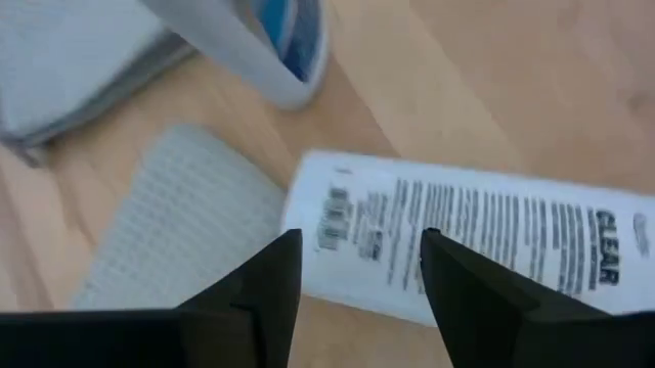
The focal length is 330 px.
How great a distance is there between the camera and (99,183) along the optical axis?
0.684ft

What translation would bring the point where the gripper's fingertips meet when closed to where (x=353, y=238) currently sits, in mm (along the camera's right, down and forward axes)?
(-2, 1, 14)

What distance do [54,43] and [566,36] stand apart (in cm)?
28.1

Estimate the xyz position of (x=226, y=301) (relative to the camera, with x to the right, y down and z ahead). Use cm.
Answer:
(-1.9, 2.1, 6.0)

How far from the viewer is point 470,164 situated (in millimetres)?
155

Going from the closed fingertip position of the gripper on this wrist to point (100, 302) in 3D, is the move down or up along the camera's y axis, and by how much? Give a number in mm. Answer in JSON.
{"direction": "down", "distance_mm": 42}

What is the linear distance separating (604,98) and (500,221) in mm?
82

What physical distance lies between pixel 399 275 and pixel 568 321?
72mm

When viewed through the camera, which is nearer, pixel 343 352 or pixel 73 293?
pixel 343 352

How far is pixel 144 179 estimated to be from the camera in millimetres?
171

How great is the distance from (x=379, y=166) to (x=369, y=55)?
0.072 metres

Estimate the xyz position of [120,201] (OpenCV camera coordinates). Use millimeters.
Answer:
(-130, 9, 204)

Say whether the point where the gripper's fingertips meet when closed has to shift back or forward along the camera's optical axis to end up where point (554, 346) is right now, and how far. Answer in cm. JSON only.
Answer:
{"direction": "back", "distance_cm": 5.8}

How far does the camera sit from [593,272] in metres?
0.109

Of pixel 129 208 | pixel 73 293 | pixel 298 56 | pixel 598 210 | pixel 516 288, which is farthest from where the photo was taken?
pixel 73 293

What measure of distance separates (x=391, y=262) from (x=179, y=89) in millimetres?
164

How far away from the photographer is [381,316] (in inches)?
6.23

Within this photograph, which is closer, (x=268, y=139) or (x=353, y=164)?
(x=353, y=164)

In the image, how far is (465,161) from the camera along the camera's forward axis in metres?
0.155

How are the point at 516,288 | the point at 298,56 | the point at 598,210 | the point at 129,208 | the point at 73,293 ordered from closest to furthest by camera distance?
the point at 516,288 < the point at 598,210 < the point at 298,56 < the point at 129,208 < the point at 73,293

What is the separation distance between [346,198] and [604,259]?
0.294ft

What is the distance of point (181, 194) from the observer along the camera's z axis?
166mm

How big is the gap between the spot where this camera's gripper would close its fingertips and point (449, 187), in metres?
0.042

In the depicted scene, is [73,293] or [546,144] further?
[73,293]

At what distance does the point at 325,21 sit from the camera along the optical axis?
0.179 meters

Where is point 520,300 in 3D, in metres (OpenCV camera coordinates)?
(0.036, 0.021, 0.062)

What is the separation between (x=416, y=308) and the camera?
0.383ft
